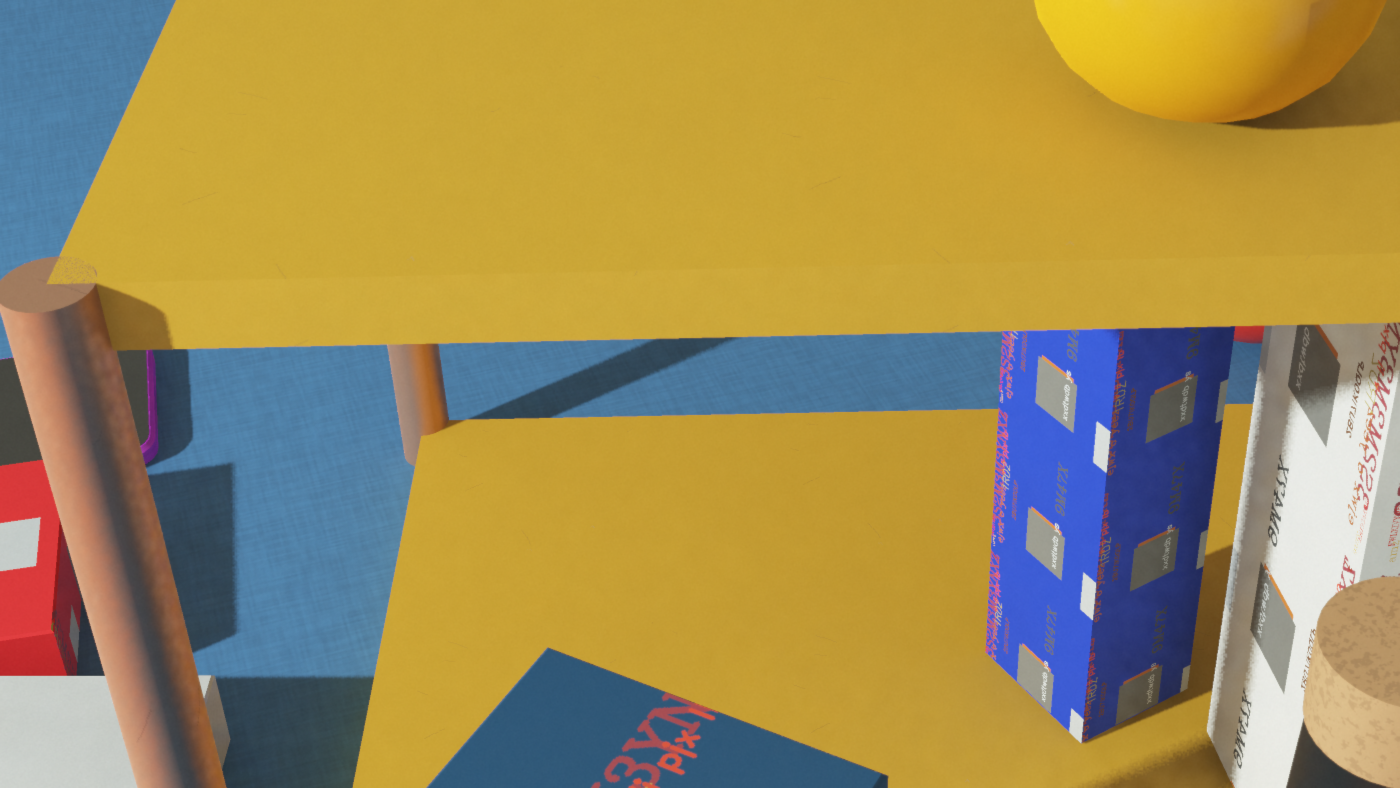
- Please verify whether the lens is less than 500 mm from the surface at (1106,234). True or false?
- True.
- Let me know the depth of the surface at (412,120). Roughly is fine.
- Roughly 406 mm from the viewpoint.
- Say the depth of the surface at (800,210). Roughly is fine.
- Somewhere near 375 mm.
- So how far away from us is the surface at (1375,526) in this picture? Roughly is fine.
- It's 481 mm away.
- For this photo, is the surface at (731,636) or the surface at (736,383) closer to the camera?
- It's the surface at (731,636).
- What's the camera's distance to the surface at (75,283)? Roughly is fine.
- The depth is 367 mm.
